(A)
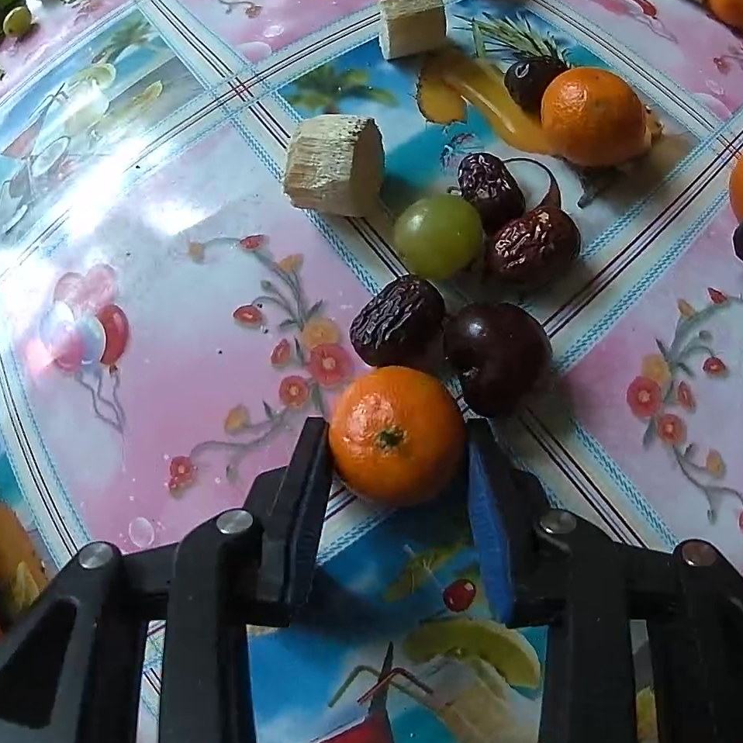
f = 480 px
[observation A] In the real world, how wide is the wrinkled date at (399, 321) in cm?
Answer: ~2.0 cm.
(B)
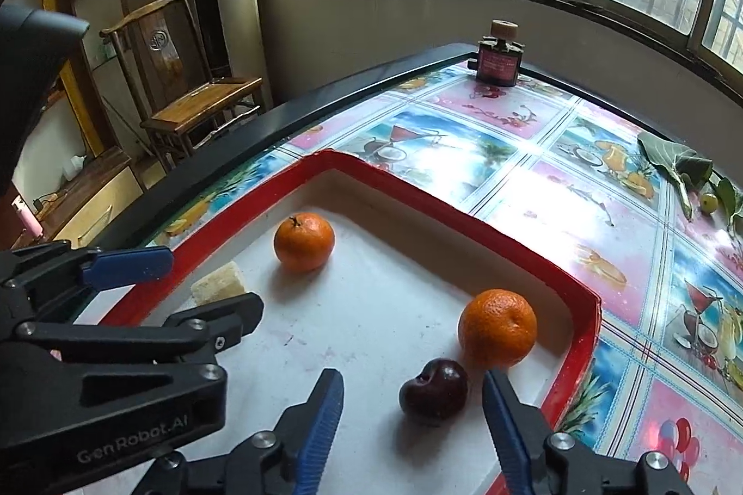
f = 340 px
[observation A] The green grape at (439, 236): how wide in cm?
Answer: ~2.6 cm.
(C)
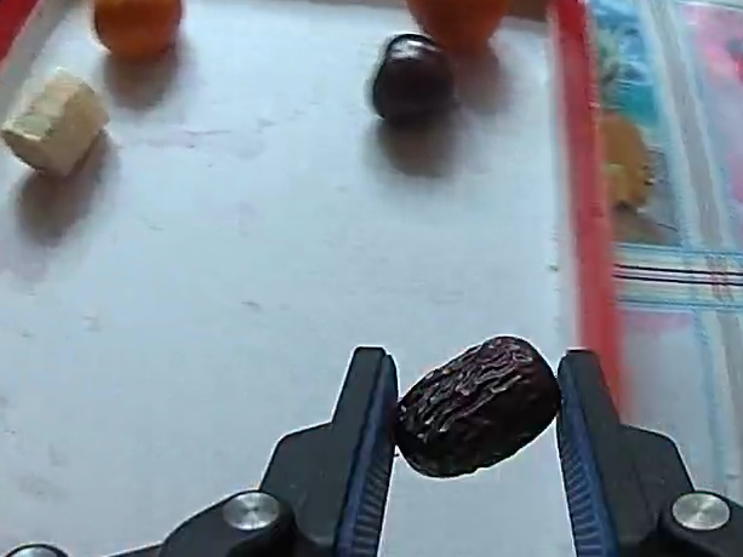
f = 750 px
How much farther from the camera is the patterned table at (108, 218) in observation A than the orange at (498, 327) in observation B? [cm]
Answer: 2.3 cm.
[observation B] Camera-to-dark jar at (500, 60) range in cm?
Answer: ~34.4 cm.
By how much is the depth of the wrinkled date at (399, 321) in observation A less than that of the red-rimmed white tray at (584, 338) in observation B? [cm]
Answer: 2.3 cm.
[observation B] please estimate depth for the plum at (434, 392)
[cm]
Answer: ~13.3 cm.
